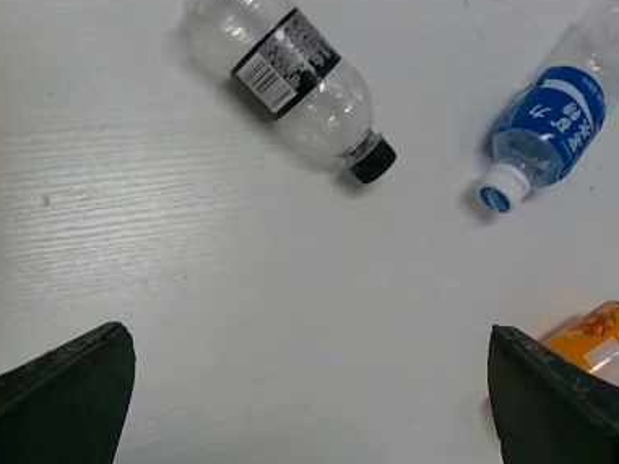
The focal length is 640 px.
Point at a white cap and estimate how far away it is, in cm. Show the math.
Position in the image: (502, 187)
Opposite edges: (486, 204), (520, 170)
Span in the image = √((520 − 486)² + (204 − 170)²) = 48 px
Real span ≈ 3.3 cm
Depth = focal length × real span ÷ span in the image = 640 × 3.3 ÷ 48 = 44.0 cm
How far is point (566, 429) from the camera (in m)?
0.097
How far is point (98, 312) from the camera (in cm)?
36.3
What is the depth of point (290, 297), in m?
0.412
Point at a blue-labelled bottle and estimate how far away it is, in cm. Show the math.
Position in the image: (590, 70)
Opposite edges: (533, 82), (598, 131)
Span in the image = √((598 − 533)² + (131 − 82)²) = 81 px
Real span ≈ 5.9 cm
Depth = focal length × real span ÷ span in the image = 640 × 5.9 ÷ 81 = 46.6 cm
